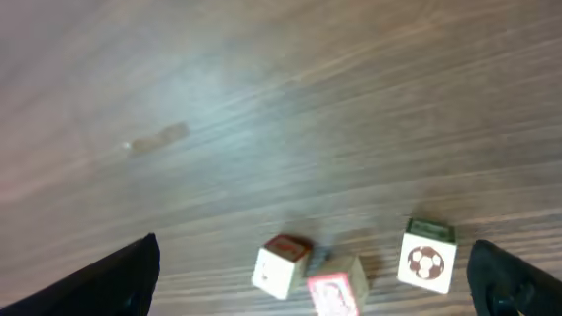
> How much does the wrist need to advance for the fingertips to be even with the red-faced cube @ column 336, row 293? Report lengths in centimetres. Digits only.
7.6
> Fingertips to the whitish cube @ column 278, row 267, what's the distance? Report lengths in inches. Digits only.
5.7
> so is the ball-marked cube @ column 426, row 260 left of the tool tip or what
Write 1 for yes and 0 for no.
0
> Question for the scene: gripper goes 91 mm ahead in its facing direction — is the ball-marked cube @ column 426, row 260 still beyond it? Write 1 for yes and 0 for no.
0
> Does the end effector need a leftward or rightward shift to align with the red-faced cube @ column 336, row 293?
right
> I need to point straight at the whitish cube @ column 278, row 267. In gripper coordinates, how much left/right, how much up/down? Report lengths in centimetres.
left 2.5, then down 10.7
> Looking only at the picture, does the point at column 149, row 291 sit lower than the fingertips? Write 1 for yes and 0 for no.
1
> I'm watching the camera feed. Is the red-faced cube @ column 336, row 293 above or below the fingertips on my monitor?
below
